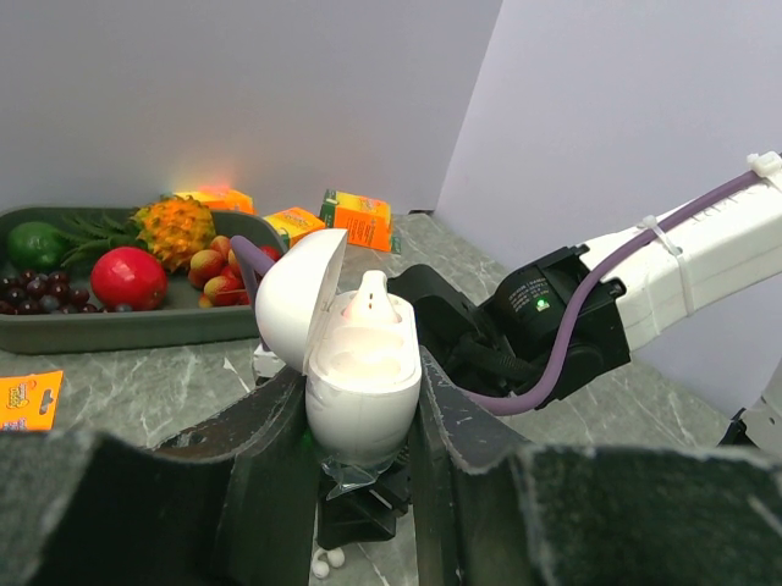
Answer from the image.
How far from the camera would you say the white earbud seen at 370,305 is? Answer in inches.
4.9 inches from the camera.
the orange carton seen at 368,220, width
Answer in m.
That'd be about 0.090 metres.
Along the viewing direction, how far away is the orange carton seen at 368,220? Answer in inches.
About 33.9 inches.
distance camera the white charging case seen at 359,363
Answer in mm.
Around 107 millimetres.
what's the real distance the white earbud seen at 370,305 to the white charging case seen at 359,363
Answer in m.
Best guess: 0.022 metres.
